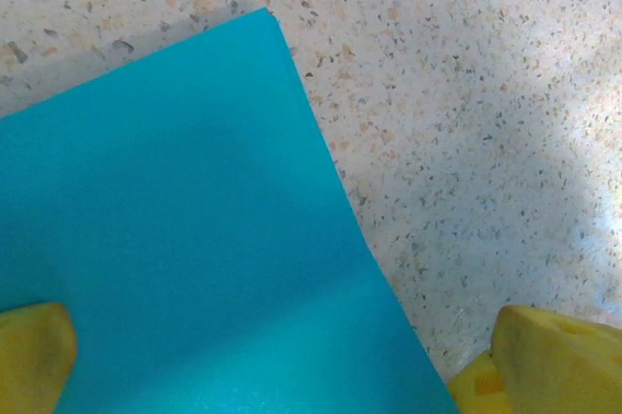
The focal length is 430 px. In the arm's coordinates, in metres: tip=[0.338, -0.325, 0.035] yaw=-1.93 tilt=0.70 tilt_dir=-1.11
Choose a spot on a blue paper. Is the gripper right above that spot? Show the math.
Blue paper: pixel (164, 199)
Going straight down, the gripper lands at: (236, 303)
Offset right in the picture: about -0.020 m
Offset up in the picture: about 0.027 m
Picture right, in the arm's axes = (cos(yaw), sin(yaw)) = (cos(-1.93), sin(-1.93)) = (-0.352, -0.936)
Picture up, in the arm's axes = (-sin(yaw), cos(yaw)) = (0.936, -0.352)
Move = offset right * picture right + offset up * picture up = -0.020 * (-0.352, -0.936) + 0.027 * (0.936, -0.352) = (0.032, 0.009) m
Goal = tip + move = (0.338, -0.325) + (0.032, 0.009) = (0.370, -0.316) m
Length of the move = sqrt(0.032^2 + 0.009^2) = 0.033 m
Lined up (within 0.02 m)? 0.033 >= 0.02, so no
